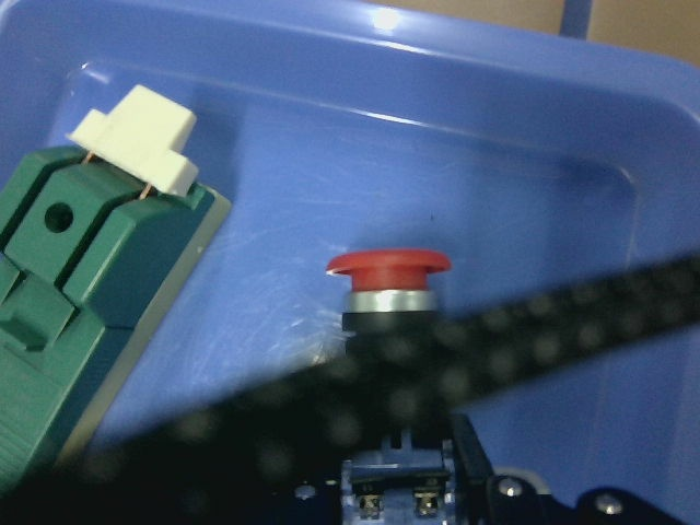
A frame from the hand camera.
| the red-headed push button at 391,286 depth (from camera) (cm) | 14.7 |
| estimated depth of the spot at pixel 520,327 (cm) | 16.3 |
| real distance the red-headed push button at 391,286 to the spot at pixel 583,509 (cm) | 7.2 |
